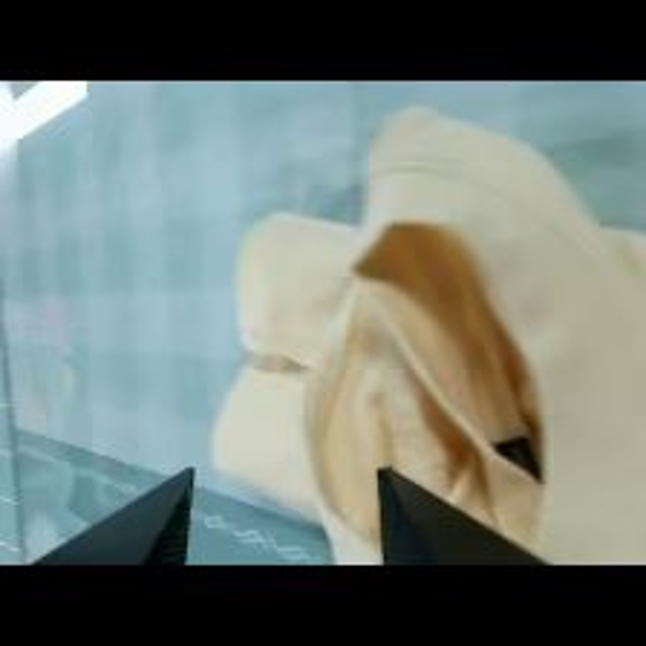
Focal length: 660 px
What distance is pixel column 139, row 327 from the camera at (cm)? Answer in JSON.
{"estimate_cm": 45.6}
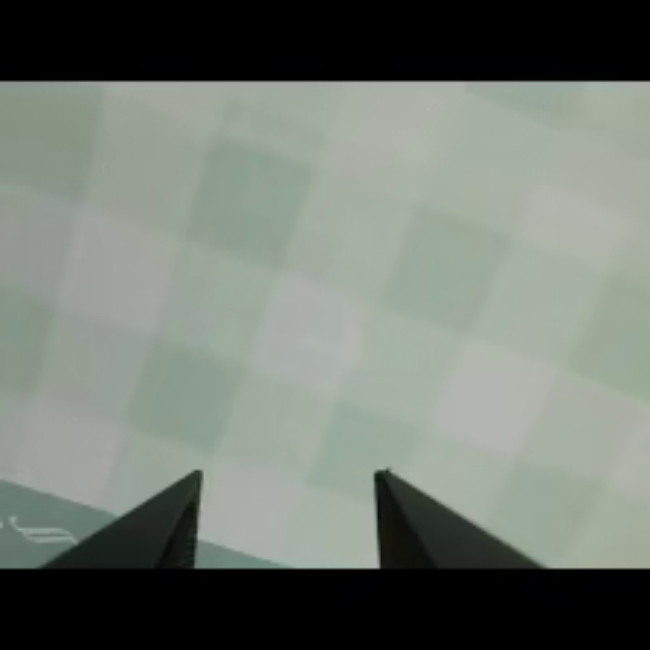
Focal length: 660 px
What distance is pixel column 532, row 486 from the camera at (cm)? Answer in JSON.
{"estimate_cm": 28.8}
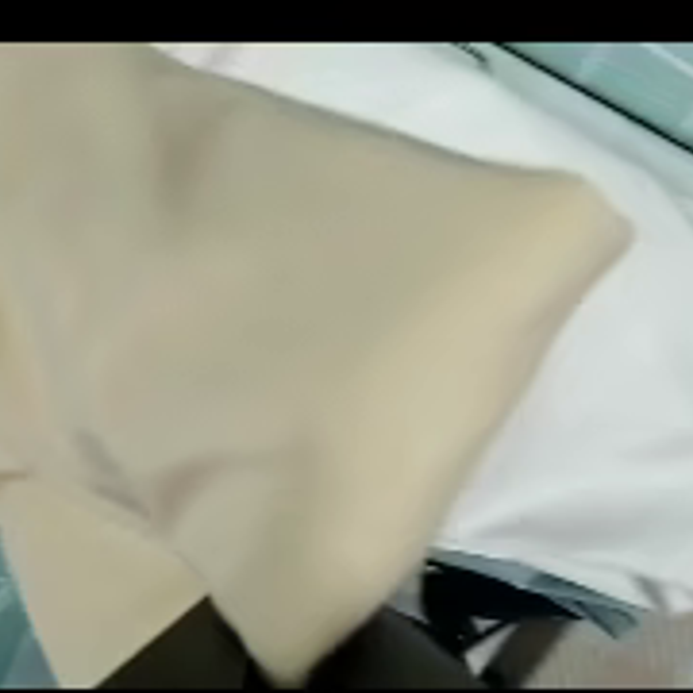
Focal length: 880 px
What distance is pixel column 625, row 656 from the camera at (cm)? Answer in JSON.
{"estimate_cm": 48.4}
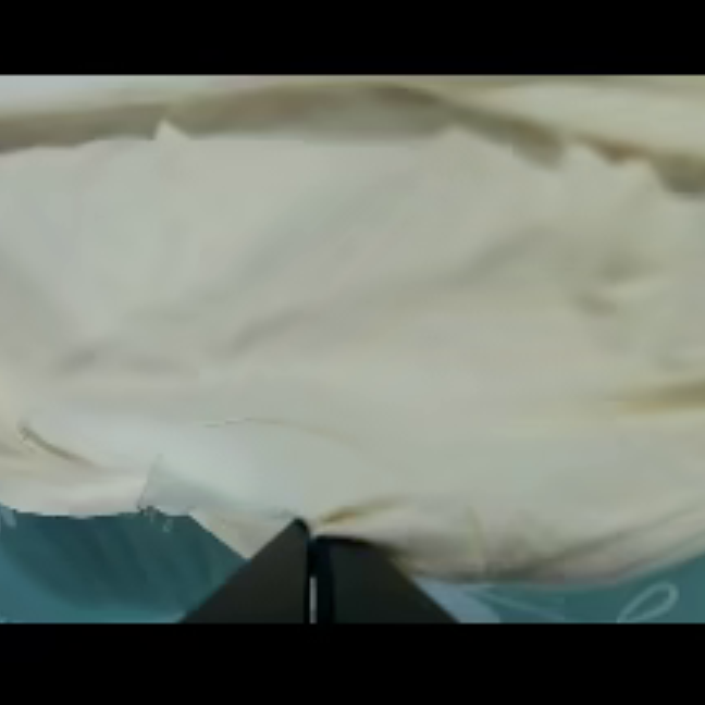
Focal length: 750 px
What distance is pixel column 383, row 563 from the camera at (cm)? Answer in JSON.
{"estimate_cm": 15.8}
